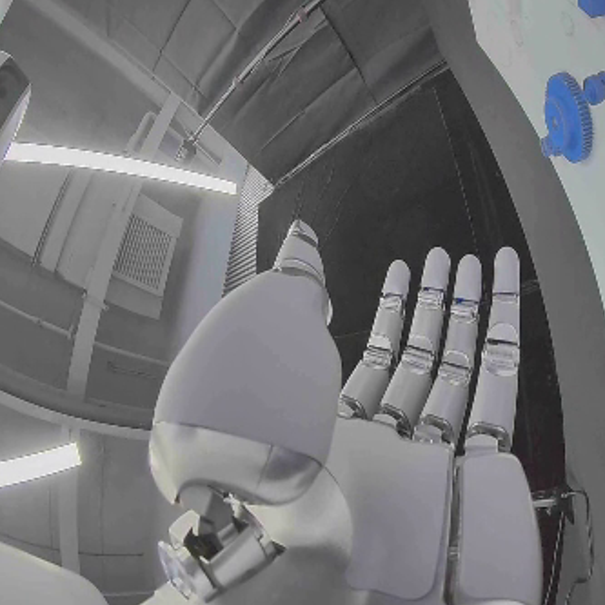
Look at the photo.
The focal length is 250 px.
Query: How far is the surface at 97,262 from me, looking through this camera?
Result: Roughly 1.40 m from the viewpoint.
Query: The surface at 522,367 or the surface at 126,462, farther from camera?
Result: The surface at 126,462 is further.
Query: Who's closer to the camera, the surface at 324,31 or the surface at 119,440?
Result: The surface at 324,31, by the look of it.
